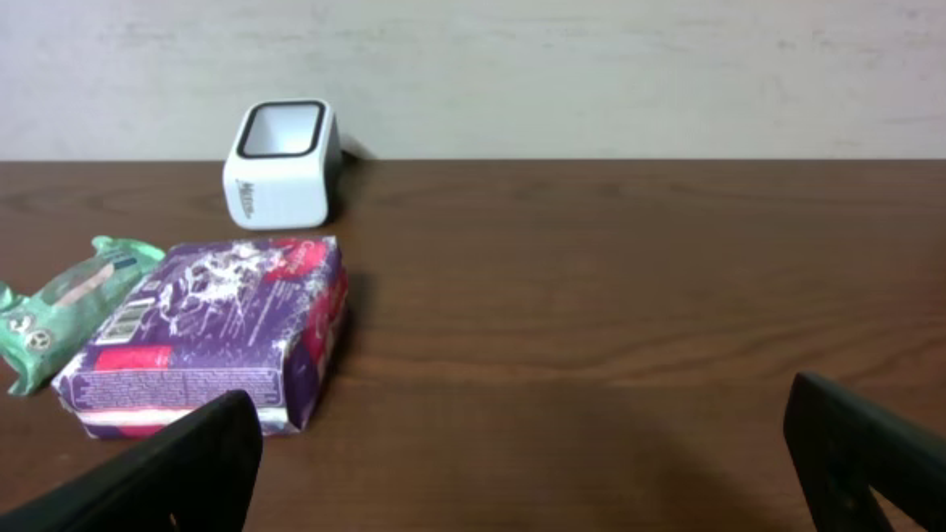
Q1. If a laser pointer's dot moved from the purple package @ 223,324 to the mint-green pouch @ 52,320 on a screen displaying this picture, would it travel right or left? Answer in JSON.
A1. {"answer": "left"}

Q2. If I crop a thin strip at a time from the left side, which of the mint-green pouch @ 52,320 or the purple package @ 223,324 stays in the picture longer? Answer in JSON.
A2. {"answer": "the purple package"}

